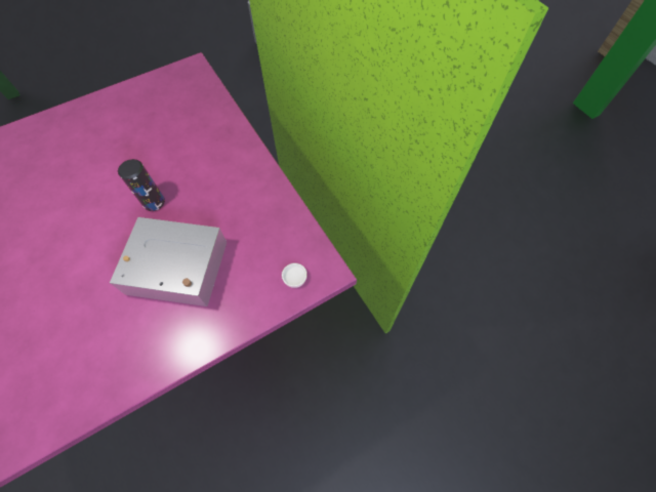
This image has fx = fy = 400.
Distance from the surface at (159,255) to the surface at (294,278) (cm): 28.3
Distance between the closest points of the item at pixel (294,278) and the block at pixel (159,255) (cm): 14.4
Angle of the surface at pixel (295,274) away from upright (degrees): 90
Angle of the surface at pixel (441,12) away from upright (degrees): 0
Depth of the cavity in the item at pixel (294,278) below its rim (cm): 1.1
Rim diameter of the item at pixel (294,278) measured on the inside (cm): 4.9
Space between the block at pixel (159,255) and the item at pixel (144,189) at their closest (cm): 5.5
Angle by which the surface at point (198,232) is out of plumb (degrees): 90
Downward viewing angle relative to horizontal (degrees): 63
